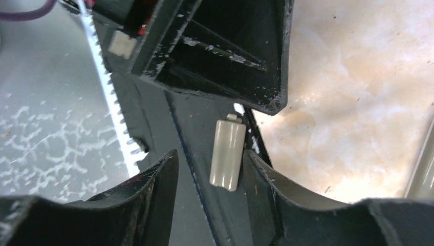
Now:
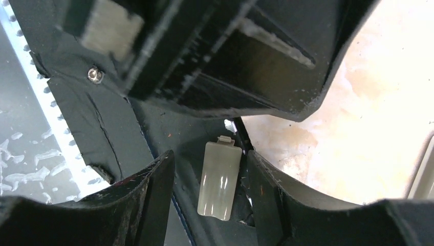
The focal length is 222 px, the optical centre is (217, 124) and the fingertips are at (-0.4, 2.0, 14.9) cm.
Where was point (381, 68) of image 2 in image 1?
[376, 53]
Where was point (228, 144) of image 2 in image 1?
[235, 121]
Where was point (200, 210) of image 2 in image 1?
[211, 181]
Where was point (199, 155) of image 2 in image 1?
[212, 130]
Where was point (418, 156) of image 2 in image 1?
[420, 138]
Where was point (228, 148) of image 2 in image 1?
[234, 125]
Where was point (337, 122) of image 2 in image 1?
[333, 104]
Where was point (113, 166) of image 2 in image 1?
[148, 139]
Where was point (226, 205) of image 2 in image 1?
[233, 177]
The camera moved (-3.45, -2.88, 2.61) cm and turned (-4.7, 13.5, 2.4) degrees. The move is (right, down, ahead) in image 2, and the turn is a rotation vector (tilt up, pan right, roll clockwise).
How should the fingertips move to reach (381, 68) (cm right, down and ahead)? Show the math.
In image 1: (376, 53)
Lens distortion: small
Without the rotation = (376, 53) rotated by (4.7, -13.5, -2.4) degrees = (307, 38)
Shift in x = 307 − 381 = -74 px
Pixels from centre = 307 − 217 = 90 px
Depth = (focal length × move right − pixels from centre × move ahead) / shift = (222 × (-3.45) − 90 × 2.61) / (-74) = (-765.9 − 234.9) / (-74) = -1000.8 / (-74) = 13.5 cm
Right of the camera = (x − centre x) × depth / focal length = (381 − 217) × 13.5 / 222 = 10.0 cm
Down from the camera = (y − centre y) × depth / focal length = (68 − 124) × 13.5 / 222 = -3.4 cm
From the fingertips = (right, down, depth) − fingertips = (10.0, -3.4, 13.5) − (-0.4, 2.0, 14.9) = (10.4, -5.4, -1.4) cm
Is that point where the fingertips would close? no
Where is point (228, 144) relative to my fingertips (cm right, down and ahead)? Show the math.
In image 1: (235, 121)
Lens distortion: small
Without the rotation = (235, 121) rotated by (4.7, -13.5, -2.4) degrees = (182, 103)
Shift in x = 182 − 228 = -46 px
Pixels from centre = 182 − 217 = -35 px
Depth = (focal length × move right − pixels from centre × move ahead) / shift = (222 × (-3.45) − (-35) × 2.61) / (-46) = (-765.9 − (-91.35)) / (-46) = -674.55 / (-46) = 14.7 cm
Right of the camera = (x − centre x) × depth / focal length = (228 − 217) × 14.7 / 222 = 0.7 cm
Down from the camera = (y − centre y) × depth / focal length = (144 − 124) × 14.7 / 222 = 1.3 cm
From the fingertips = (right, down, depth) − fingertips = (0.7, 1.3, 14.7) − (-0.4, 2.0, 14.9) = (1.1, -0.7, -0.2) cm
Is that point where the fingertips would close? yes
